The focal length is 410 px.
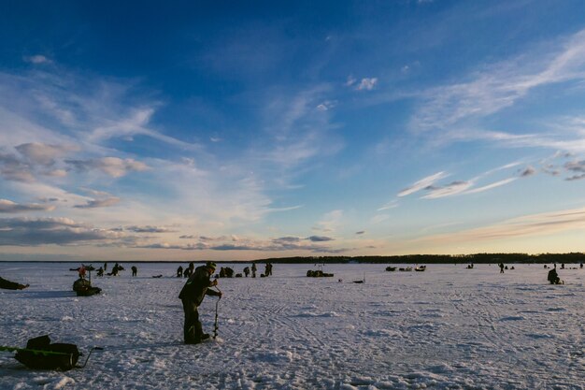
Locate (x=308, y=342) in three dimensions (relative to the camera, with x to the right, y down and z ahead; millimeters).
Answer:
(350, 3156, 8680)

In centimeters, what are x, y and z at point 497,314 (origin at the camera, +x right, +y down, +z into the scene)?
(638, 372, 1262)

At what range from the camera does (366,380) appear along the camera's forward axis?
6.03 m

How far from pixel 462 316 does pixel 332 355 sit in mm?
6531

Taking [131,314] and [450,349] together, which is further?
[131,314]

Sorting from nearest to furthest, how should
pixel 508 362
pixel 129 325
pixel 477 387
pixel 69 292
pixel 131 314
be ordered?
pixel 477 387, pixel 508 362, pixel 129 325, pixel 131 314, pixel 69 292

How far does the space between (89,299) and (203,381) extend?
13.7 metres

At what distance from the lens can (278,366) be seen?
6793 mm

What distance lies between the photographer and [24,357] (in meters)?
6.40

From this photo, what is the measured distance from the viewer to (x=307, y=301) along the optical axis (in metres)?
16.8

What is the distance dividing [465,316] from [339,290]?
11.1 metres

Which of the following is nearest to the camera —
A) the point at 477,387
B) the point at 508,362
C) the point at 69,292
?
the point at 477,387

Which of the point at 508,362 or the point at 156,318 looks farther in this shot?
the point at 156,318

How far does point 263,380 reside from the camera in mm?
6027

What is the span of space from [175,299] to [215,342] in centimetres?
961

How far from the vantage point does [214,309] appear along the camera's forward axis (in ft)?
46.5

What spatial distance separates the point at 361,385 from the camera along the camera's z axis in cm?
580

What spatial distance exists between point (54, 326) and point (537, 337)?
11.7 meters

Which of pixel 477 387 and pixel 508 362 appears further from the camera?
pixel 508 362

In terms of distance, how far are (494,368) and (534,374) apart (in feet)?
1.82

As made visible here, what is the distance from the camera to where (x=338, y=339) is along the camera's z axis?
9078 mm

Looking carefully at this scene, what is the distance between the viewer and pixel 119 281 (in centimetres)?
3078

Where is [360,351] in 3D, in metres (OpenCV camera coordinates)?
(1.32, 3.03, 7.89)
